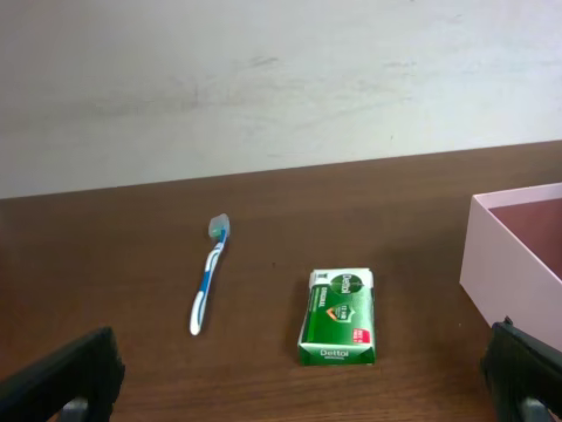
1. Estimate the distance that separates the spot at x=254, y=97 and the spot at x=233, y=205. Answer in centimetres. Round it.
17 cm
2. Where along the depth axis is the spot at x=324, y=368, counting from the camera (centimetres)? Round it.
28 cm
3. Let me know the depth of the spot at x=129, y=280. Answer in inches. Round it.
16 in
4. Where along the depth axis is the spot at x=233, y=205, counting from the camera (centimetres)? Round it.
54 cm
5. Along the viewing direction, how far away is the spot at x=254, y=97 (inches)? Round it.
23 in
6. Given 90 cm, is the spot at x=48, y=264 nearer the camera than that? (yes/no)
yes
